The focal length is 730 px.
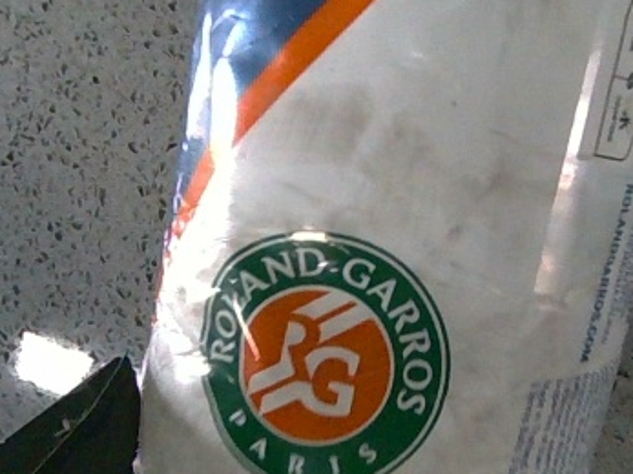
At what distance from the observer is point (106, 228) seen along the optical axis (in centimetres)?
18.8

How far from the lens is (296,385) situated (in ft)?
0.274

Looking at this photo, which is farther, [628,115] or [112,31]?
[112,31]

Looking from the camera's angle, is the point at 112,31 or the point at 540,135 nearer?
the point at 540,135

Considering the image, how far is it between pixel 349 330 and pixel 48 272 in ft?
0.452

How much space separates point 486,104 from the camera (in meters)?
0.076

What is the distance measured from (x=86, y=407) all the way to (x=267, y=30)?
0.157 feet

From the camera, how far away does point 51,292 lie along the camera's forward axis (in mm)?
197

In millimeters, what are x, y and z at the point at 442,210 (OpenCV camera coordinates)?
(14, -3, 78)

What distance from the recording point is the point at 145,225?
0.598 feet

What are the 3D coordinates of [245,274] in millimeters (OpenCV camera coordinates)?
(-8, 4, 84)

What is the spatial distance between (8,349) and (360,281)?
0.157 m

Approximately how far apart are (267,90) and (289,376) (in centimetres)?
3.2

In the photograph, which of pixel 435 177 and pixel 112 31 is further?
pixel 112 31

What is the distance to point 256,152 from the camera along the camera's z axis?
0.082 metres

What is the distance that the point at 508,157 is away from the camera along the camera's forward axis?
7.7 centimetres

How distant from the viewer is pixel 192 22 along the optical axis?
17.2cm

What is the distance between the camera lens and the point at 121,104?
0.599 feet

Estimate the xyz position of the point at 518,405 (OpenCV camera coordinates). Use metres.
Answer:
(0.024, 0.020, 0.084)

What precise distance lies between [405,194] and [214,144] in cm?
2.4
